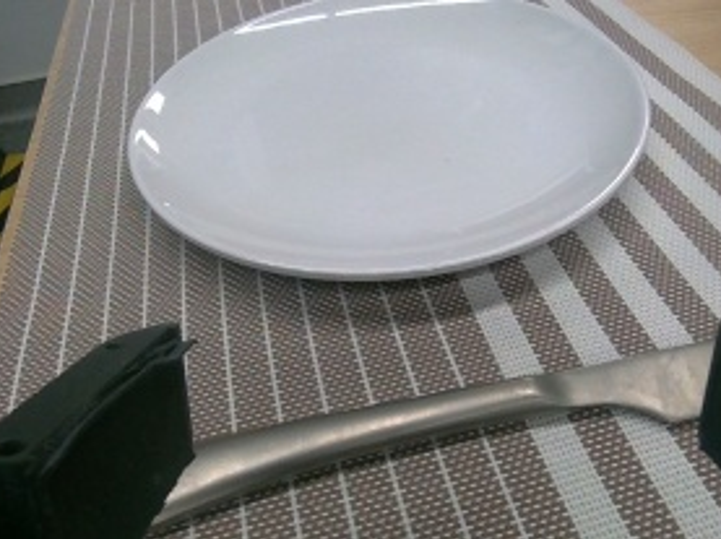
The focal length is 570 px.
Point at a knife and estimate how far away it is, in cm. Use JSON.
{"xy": [652, 384], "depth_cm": 15.2}
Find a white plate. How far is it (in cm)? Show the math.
Pixel: (378, 139)
Endpoints: (131, 140), (641, 140)
Apparent size = 641 - 131 = 510 px
True size ≈ 18.7 cm
Depth = focal length × true size / apparent size = 570 × 18.7 / 510 = 20.9 cm
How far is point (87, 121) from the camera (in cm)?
26.3
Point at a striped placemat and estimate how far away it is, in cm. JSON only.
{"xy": [566, 519], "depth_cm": 13.2}
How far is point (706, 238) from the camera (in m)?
0.187
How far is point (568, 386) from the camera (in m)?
0.154
